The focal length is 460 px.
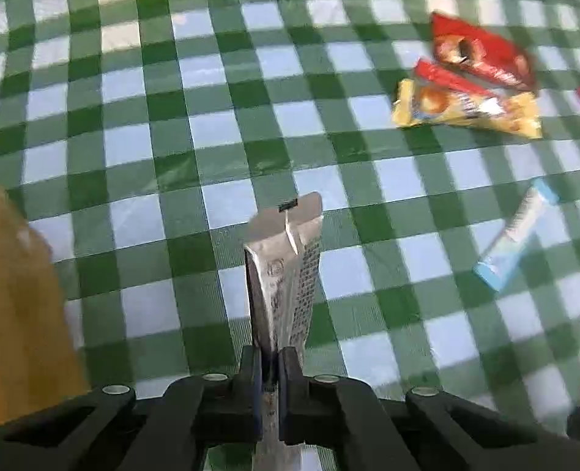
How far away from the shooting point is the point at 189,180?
0.958 ft

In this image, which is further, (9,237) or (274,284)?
(9,237)

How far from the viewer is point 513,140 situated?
1.132ft

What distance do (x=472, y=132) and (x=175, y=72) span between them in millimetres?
239

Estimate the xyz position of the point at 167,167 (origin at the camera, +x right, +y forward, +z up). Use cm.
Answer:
(-8.2, 29.4, 4.6)

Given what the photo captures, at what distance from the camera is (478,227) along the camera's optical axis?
1.010 feet

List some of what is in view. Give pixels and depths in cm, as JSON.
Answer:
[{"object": "crinkled silver foil stick sachet", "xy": [283, 278], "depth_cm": 13.0}, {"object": "green-and-white checked cloth", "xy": [161, 93], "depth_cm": 31.6}]

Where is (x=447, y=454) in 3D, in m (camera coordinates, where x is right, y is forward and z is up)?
(0.028, 0.071, -0.039)

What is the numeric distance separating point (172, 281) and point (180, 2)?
0.247 metres

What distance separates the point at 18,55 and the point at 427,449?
0.404 meters

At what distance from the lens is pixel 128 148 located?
0.297 meters

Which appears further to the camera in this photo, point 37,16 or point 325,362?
point 37,16

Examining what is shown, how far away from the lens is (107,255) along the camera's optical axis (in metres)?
0.268

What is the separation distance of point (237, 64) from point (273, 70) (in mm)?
29

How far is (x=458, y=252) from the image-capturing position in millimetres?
298

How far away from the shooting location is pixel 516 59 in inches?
15.14

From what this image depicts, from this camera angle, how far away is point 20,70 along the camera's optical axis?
0.313 metres

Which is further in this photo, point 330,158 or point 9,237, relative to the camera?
point 330,158
